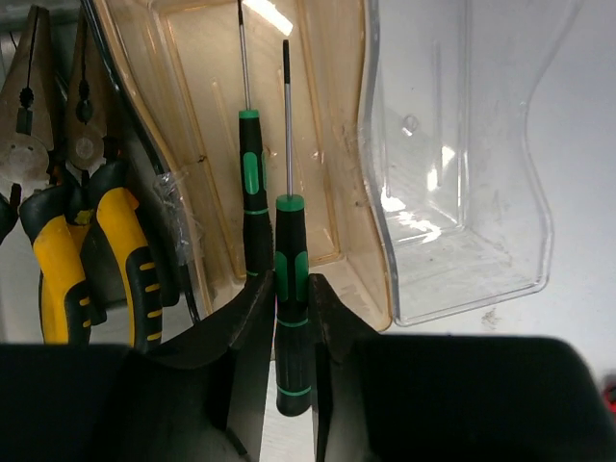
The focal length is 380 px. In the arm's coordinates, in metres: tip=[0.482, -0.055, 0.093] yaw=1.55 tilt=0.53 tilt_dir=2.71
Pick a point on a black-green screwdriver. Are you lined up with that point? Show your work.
Black-green screwdriver: pixel (292, 342)
Where the gripper would land: (290, 279)
Gap right in the picture ≈ -0.003 m
Gap up in the picture ≈ -0.019 m
Picture right, in the arm's axes = (cos(yaw), sin(yaw)) = (cos(1.55), sin(1.55)) = (0.021, 1.000)
Picture up, in the arm's axes = (-sin(yaw), cos(yaw)) = (-1.000, 0.021)
Move = gap right × picture right + gap up × picture up = -0.003 × (0.021, 1.000) + (-0.019) × (-1.000, 0.021) = (0.019, -0.003) m
Target = tip + move = (0.482, -0.055) + (0.019, -0.003) = (0.501, -0.058) m
Length of the move = √(0.019² + (-0.003)²) = 0.019 m
Lined up (within 0.02 m)? 0.019 < 0.02, so yes
